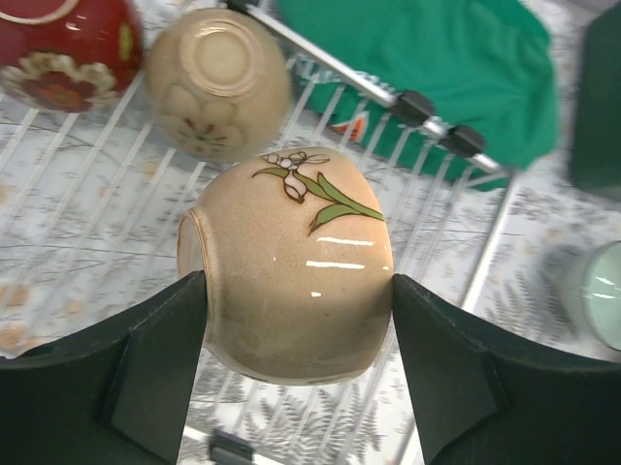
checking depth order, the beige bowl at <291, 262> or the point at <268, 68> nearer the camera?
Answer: the beige bowl at <291, 262>
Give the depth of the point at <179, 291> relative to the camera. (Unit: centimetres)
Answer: 11.9cm
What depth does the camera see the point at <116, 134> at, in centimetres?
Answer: 32.0cm
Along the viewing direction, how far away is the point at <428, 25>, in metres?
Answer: 0.322m
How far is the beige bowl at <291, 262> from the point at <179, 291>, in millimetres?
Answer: 39mm
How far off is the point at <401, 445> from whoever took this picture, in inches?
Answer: 14.7in
